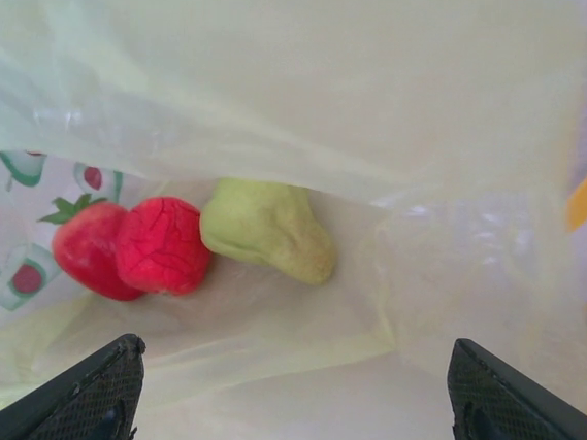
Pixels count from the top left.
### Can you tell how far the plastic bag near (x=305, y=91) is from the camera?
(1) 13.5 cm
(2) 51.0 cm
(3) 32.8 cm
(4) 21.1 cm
3

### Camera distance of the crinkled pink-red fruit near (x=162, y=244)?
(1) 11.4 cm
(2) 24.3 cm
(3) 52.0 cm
2

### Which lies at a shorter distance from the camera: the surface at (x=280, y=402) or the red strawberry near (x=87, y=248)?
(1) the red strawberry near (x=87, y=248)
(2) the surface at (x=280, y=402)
2

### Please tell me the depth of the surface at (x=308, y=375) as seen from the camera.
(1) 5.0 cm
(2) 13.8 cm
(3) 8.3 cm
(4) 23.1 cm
4

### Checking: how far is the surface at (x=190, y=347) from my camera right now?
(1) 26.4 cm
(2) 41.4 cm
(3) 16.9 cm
1

